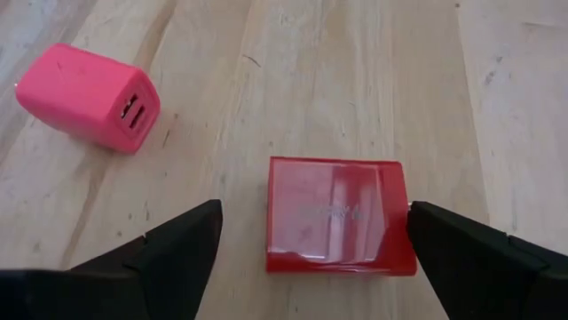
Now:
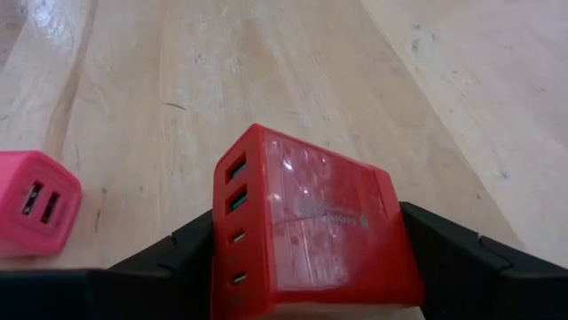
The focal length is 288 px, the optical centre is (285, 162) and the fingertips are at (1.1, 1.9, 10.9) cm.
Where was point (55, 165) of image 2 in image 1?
[150, 85]
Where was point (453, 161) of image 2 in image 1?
[473, 198]
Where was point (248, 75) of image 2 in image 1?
[323, 52]
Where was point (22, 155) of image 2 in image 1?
[131, 70]
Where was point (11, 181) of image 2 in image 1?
[121, 90]
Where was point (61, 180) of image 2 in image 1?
[149, 98]
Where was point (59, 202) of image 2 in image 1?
[143, 114]
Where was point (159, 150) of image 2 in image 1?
[228, 96]
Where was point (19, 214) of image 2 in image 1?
[118, 116]
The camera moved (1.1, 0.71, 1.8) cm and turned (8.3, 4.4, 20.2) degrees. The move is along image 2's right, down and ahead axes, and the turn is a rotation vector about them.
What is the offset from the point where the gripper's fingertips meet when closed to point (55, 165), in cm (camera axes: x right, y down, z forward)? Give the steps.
Match in image 1: (150, 85)
Lens distortion: small
With the camera's turn undone = (150, 85) rotated by (-8.3, -4.4, -20.2) degrees = (113, 181)
Parallax in x = 113 - 55 = 58 px
Pixels from centre = 113 - 285 = -172 px
Depth = (focal length * move right - pixels from centre * move ahead) / parallax = (288 * 1.1 - (-172) * 1.8) / 58 = (316.8 - (-309.6)) / 58 = 626.4 / 58 = 10.8 cm
Right of the camera = (x - centre x) * depth / focal length = (55 - 285) * 10.8 / 288 = -8.6 cm
Down from the camera = (y - centre y) * depth / focal length = (165 - 162) * 10.8 / 288 = 0.1 cm
From the fingertips = (right, down, depth) - fingertips = (-8.6, 0.1, 10.8) - (1.1, 1.9, 10.9) = (-9.7, -1.8, -0.1) cm
If I closed now, would that point be between the fingertips? no
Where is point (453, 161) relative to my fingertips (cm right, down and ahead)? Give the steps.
Match in image 1: (473, 198)
Lens distortion: small
With the camera's turn undone = (473, 198) rotated by (-8.3, -4.4, -20.2) degrees = (453, 176)
Parallax in y = 176 - 161 = 15 px
Pixels from centre = 176 - 162 = 14 px
Depth = (focal length * move down - pixels from centre * move ahead) / parallax = (288 * 0.71 - 14 * 1.8) / 15 = (204.48 - 25.2) / 15 = 179.28 / 15 = 12.0 cm
Right of the camera = (x - centre x) * depth / focal length = (453 - 285) * 12.0 / 288 = 7.0 cm
Down from the camera = (y - centre y) * depth / focal length = (161 - 162) * 12.0 / 288 = 0.0 cm
From the fingertips = (right, down, depth) - fingertips = (7.0, 0.0, 12.0) - (1.1, 1.9, 10.9) = (5.9, -1.9, 1.1) cm
If I closed now, would that point be between the fingertips? no
